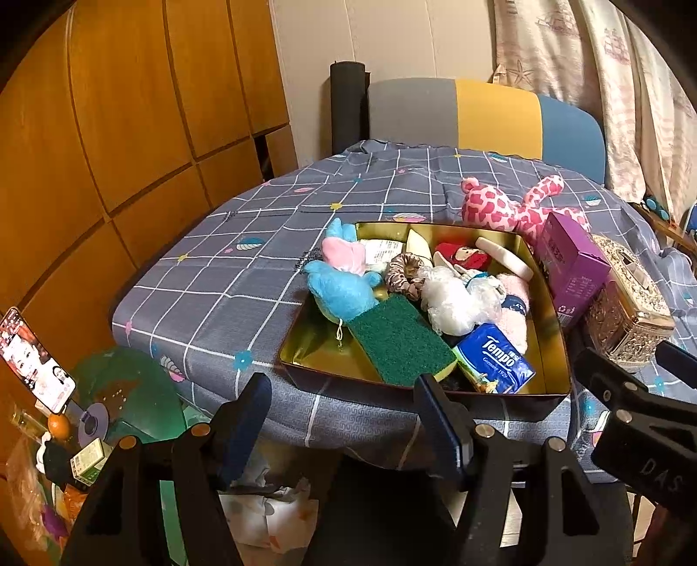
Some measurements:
Q1. Depth estimate for the surface at column 268, row 143, please. [centimeters] Return JSON.
A1. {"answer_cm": 107.0}

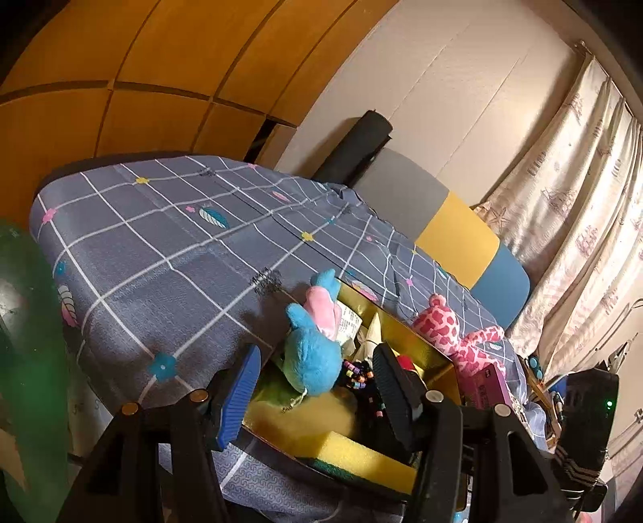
Q2. Depth estimate for the surface at column 118, row 337, please. [centimeters] Return JSON.
A2. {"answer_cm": 17.7}

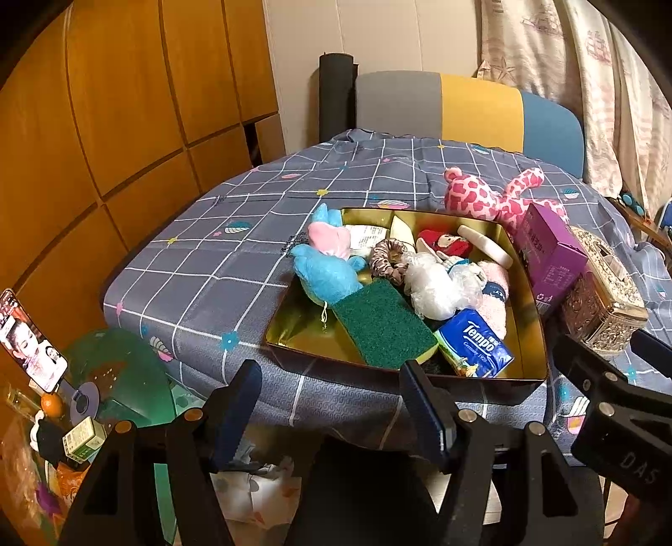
Q3. Depth estimate for the surface at column 256, row 279, please. [centimeters] Return JSON.
A3. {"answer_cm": 37.8}

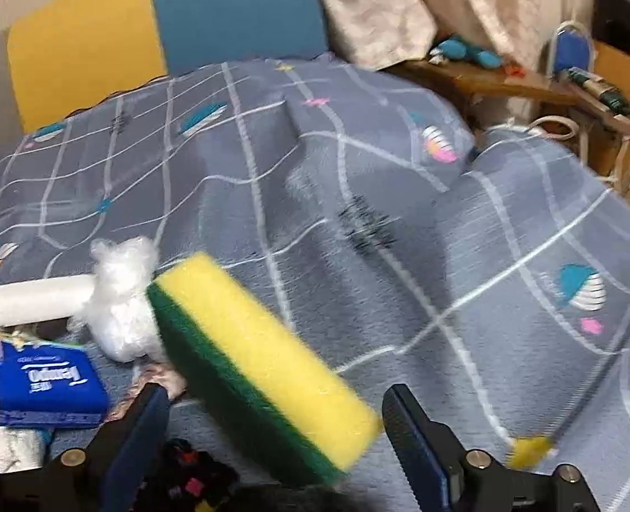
Q4. Depth estimate for the surface at column 125, row 437, please. [centimeters] Return JSON.
A4. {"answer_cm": 6.9}

